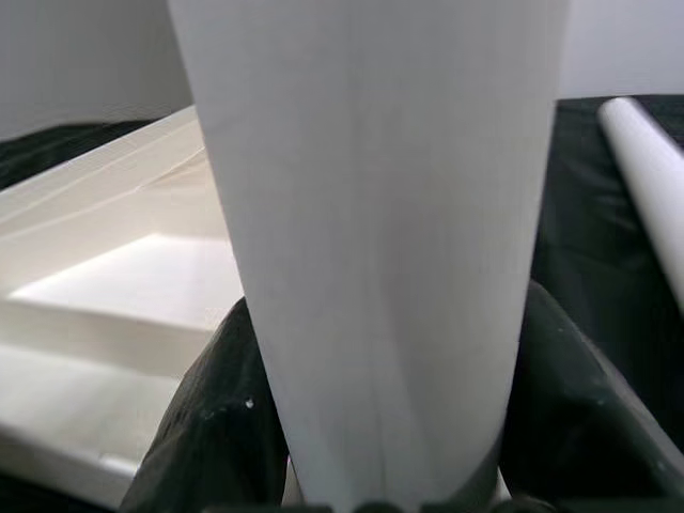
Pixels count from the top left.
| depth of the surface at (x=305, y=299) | 2.2 inches |
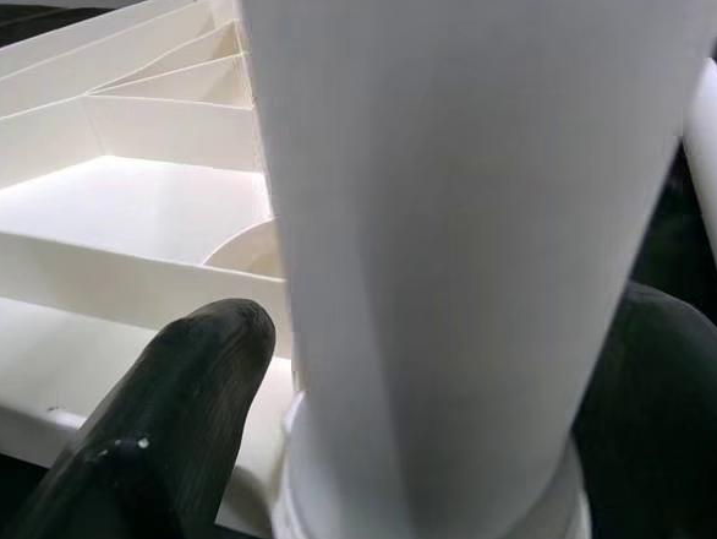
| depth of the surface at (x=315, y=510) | 3.1 inches |
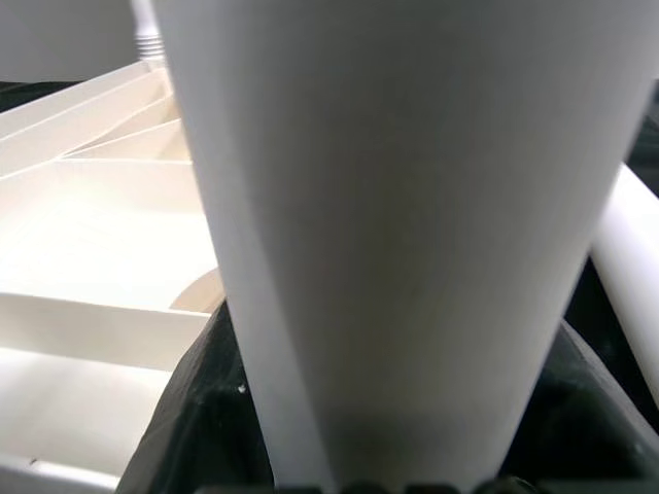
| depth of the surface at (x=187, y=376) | 2.4 inches |
